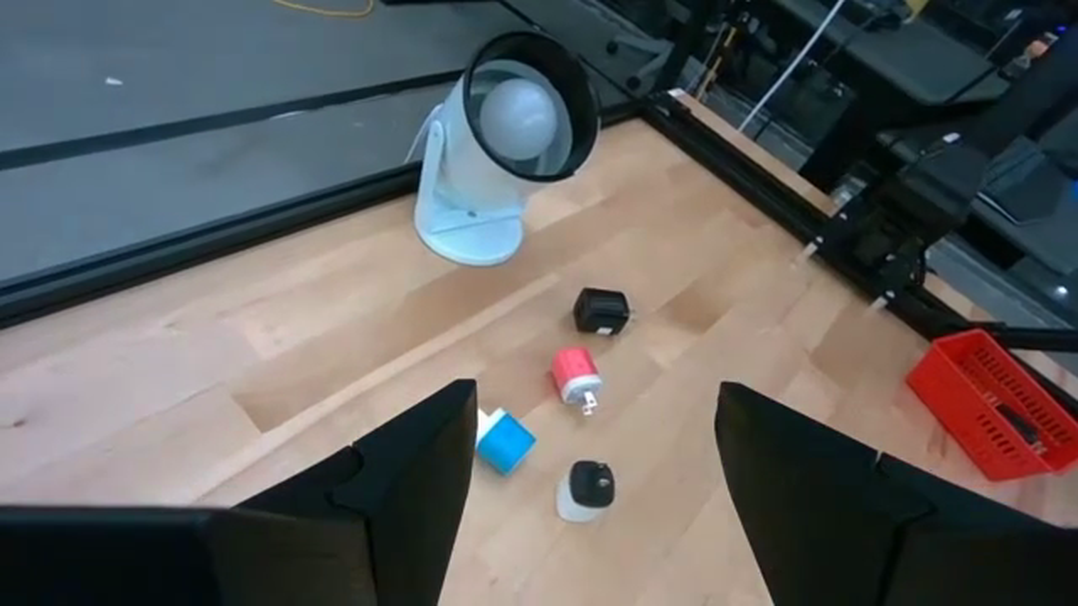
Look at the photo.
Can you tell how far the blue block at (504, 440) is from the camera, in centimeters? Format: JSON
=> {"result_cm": 36.2}
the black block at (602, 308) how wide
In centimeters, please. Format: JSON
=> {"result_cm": 4.9}
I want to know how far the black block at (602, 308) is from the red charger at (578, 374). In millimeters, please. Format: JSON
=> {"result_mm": 78}
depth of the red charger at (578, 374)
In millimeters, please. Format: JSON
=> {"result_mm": 423}
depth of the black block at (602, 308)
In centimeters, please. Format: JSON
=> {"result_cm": 47.7}
